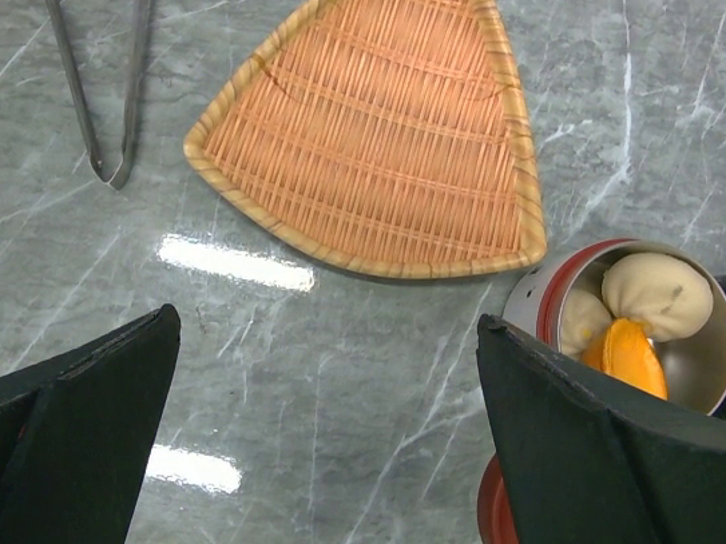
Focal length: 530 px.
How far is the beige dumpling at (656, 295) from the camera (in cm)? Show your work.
Actual size: about 4.1 cm
Opposite edges: (641, 321), (679, 259)
Size in pixels = sqrt((679 - 641)^2 + (321 - 259)^2) = 73 px
Depth = focal length * actual size / size in pixels = 530 * 4.1 / 73 = 29.8 cm
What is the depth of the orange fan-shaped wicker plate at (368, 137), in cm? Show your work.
Actual size: about 21.8 cm
Opposite edges: (185, 152), (520, 91)
Size in pixels = sqrt((520 - 185)^2 + (152 - 91)^2) = 341 px
Depth = focal length * actual size / size in pixels = 530 * 21.8 / 341 = 33.9 cm
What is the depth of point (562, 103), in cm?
38.8
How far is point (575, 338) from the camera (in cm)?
30.9
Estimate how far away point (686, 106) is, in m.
0.400
